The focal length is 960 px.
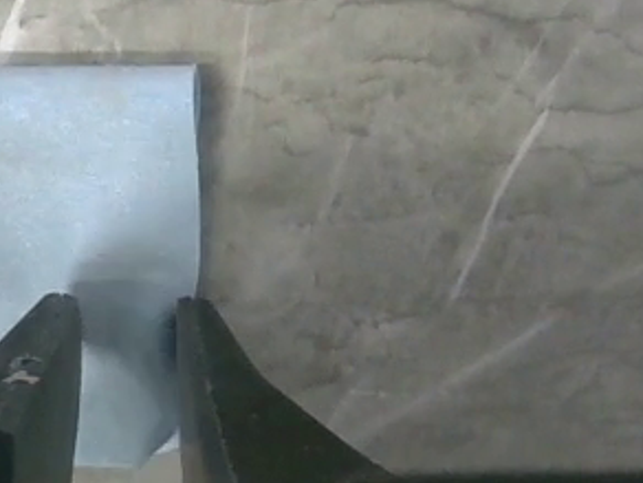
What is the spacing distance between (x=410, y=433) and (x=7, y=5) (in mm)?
92

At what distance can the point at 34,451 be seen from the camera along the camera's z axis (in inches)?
3.50

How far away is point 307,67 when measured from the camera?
0.14 metres

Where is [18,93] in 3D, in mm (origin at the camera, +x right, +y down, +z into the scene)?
(-46, -22, 139)

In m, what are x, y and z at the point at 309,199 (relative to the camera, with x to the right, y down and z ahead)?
(-0.002, -0.006, 0.145)

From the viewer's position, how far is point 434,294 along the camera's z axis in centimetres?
15.0

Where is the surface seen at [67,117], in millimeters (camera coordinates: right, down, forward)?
(-38, -19, 140)

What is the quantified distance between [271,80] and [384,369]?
49mm

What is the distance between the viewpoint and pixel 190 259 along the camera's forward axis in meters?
0.15

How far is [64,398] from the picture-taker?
0.12 m

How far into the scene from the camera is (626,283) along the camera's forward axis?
0.484 feet

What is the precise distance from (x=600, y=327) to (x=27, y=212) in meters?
0.09

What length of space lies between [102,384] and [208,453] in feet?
0.24

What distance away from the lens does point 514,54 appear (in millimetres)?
136

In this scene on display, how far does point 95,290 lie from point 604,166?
78 millimetres

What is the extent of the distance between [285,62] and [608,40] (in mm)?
43

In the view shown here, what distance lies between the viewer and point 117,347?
15.4cm

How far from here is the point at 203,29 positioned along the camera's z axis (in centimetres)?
13.6
